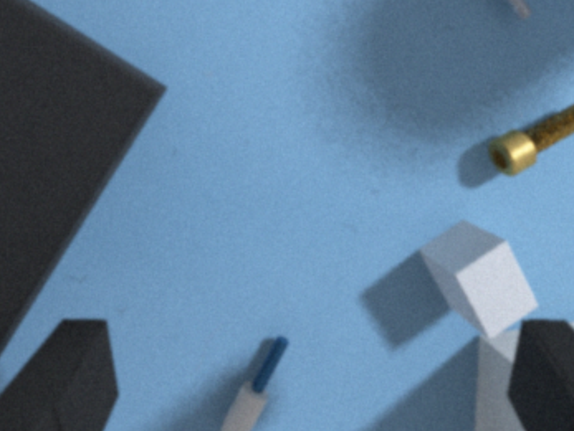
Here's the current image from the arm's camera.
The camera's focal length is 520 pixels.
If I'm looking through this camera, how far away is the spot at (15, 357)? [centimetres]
14.4cm
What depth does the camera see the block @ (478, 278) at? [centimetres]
13.9cm
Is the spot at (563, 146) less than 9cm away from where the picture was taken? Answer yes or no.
no
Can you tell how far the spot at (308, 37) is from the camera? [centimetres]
13.7cm
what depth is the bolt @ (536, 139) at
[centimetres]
14.7cm
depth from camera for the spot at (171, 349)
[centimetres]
15.2cm
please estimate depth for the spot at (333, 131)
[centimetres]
14.5cm
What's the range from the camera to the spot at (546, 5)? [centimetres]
14.8cm
